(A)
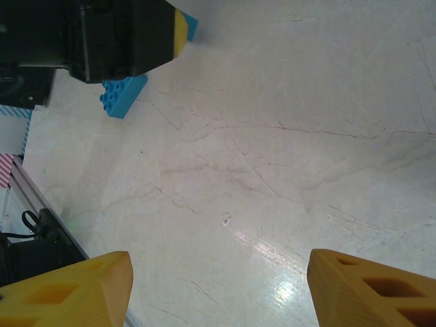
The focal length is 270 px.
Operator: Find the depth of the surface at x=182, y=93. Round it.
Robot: 27 centimetres
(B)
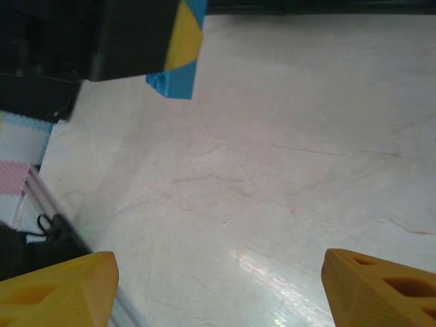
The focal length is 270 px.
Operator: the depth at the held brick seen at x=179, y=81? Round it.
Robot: 17 centimetres
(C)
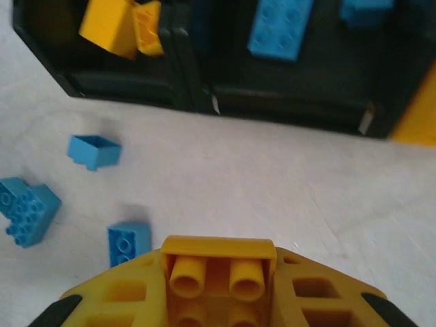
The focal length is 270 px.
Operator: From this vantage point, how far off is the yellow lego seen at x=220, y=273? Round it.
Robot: 8 centimetres
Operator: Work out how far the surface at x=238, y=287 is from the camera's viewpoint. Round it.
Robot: 7 centimetres
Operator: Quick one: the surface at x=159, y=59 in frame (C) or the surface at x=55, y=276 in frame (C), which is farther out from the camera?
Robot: the surface at x=55, y=276 in frame (C)
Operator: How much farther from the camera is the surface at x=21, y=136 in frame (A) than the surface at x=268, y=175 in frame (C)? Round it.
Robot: 39 centimetres
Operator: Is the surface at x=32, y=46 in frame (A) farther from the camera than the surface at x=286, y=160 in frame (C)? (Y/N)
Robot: N
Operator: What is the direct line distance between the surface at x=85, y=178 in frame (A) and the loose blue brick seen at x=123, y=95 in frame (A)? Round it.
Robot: 16 centimetres
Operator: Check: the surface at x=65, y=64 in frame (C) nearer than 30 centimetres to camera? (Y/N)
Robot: Y
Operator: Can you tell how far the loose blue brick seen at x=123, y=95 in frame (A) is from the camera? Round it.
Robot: 31 centimetres
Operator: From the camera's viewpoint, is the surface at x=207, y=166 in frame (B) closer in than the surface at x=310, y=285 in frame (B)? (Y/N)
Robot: N
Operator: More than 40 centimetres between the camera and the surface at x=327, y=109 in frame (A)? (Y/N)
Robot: N
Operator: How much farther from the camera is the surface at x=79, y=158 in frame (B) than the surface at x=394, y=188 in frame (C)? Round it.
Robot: 32 centimetres
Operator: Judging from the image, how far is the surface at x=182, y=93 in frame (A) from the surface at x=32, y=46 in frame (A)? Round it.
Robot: 14 centimetres
